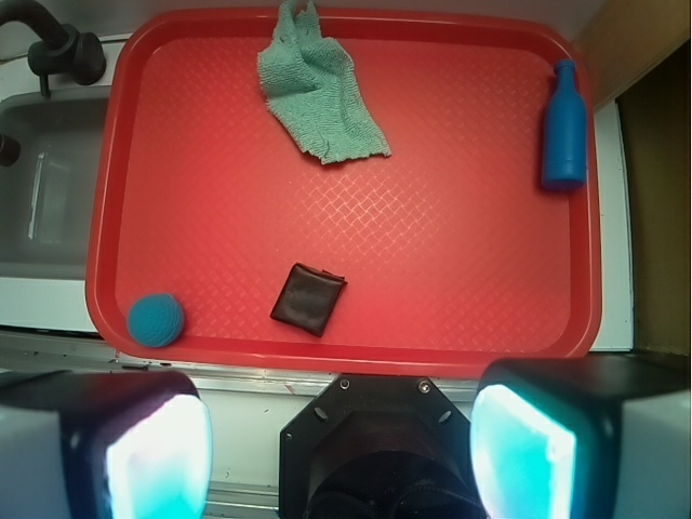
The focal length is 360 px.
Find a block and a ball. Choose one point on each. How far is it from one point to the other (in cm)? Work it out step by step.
Block: at (307, 301), depth ≈ 27.9 cm
Ball: at (158, 320), depth ≈ 26.8 cm
Offset in the image plane ≈ 11.4 cm
Depth offset = 27.9 - 26.8 = 1.1 cm
Distance = √(offset in the image plane² + depth offset²) = √(11.4² + 1.1²) = 11.5 cm
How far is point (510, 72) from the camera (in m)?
0.306
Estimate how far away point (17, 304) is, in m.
0.310
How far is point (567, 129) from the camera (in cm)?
27.4
